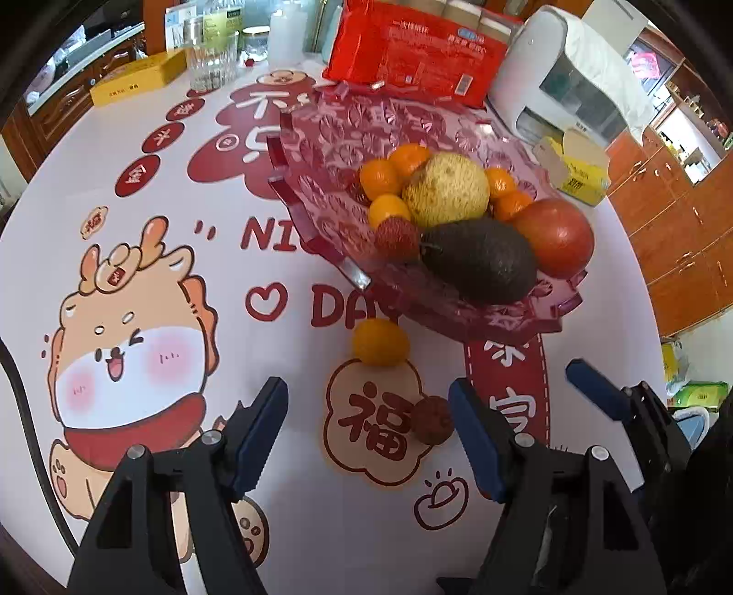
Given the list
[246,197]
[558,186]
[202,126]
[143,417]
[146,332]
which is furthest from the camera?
[558,186]

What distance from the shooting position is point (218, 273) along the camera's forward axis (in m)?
0.186

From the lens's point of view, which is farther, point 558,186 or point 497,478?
point 558,186

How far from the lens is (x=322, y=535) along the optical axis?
0.139 m

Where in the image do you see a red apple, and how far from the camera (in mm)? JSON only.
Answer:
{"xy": [557, 237], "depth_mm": 155}

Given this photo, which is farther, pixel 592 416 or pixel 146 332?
pixel 592 416

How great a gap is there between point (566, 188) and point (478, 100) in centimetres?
22.1

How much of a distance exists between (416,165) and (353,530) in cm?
28.7

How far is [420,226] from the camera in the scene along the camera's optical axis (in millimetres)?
207

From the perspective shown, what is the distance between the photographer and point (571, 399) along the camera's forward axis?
0.723ft

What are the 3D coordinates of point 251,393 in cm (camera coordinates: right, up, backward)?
(-7.2, -5.3, -16.4)

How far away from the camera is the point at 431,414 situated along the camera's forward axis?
0.169 metres

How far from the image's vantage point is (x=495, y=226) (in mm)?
157

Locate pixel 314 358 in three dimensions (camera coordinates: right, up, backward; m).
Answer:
(-0.033, -0.031, -0.182)

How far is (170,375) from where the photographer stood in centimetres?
15.3

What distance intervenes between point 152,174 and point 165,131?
88 millimetres

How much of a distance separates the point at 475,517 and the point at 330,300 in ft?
0.670

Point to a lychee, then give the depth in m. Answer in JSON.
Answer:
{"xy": [396, 237], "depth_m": 0.172}

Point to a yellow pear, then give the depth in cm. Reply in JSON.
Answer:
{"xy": [446, 191], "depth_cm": 17.6}

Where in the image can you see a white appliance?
[572,82]

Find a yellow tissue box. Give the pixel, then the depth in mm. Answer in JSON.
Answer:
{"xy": [578, 174], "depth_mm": 318}

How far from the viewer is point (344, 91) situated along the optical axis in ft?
0.663

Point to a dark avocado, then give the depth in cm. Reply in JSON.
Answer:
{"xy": [480, 260], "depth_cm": 15.6}
